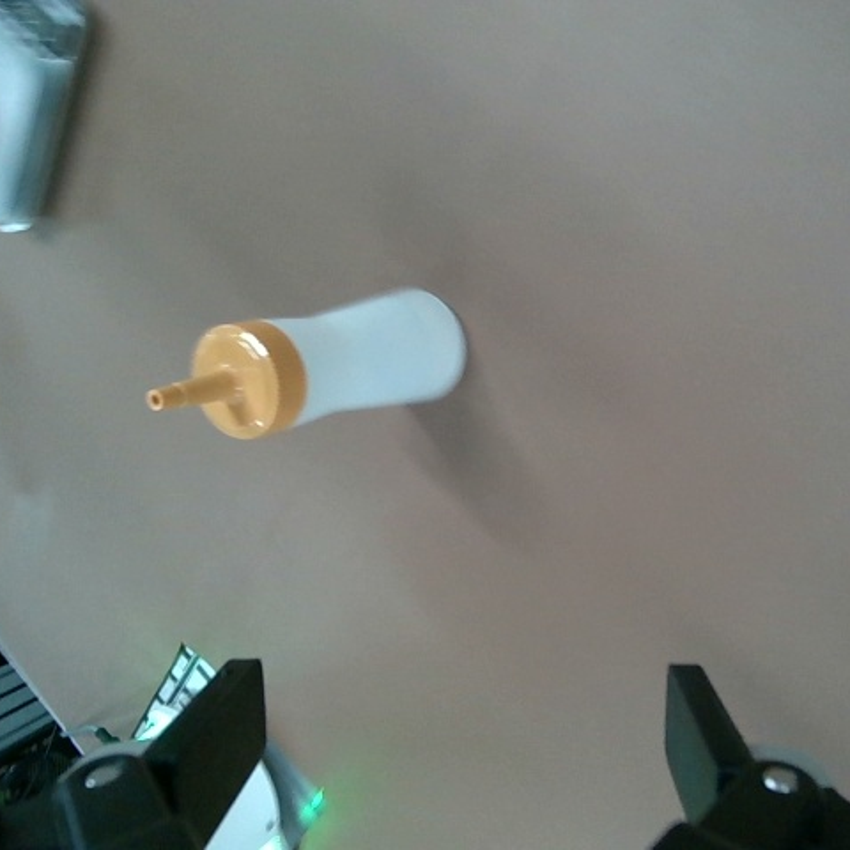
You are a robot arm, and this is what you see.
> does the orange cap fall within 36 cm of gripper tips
Yep.
